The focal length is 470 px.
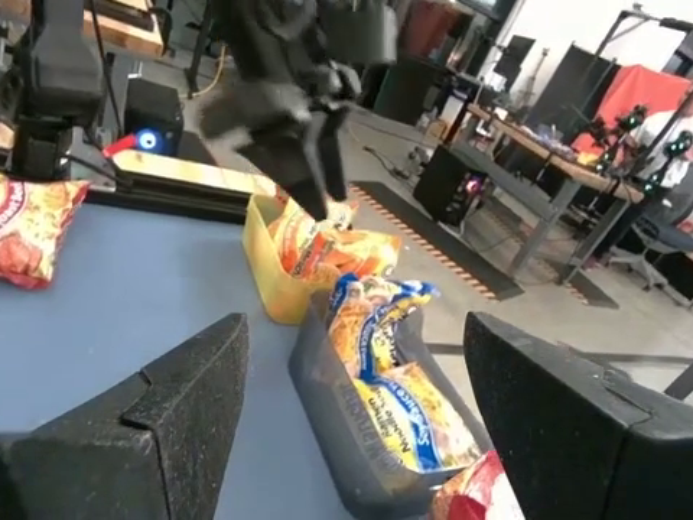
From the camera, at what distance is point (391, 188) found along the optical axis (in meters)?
3.88

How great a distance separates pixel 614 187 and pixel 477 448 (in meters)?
3.23

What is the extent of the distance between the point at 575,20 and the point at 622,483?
17.953 ft

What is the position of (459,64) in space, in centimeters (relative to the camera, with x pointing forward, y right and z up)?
(504.4, 120.4, 208.9)

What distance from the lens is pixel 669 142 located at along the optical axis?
3.37 m

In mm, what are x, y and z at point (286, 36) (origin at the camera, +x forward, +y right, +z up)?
(301, -39, 145)

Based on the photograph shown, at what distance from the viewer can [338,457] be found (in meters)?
0.37

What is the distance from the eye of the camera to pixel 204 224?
0.62 metres

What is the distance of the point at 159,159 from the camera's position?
2.278 ft

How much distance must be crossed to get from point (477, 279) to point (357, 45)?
286.6cm

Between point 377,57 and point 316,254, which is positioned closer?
point 377,57

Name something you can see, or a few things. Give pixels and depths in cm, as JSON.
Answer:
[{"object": "yellow-green bin", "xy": [273, 275], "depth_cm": 50.9}, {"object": "grey bin", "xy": [364, 422], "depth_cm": 35.5}]

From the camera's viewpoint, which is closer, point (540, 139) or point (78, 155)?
point (78, 155)

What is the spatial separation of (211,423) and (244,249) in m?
0.55

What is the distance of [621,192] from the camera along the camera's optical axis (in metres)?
3.19

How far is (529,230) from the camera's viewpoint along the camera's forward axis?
3652 millimetres

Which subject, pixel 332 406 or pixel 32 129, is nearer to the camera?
pixel 332 406

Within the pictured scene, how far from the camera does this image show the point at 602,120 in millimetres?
3447
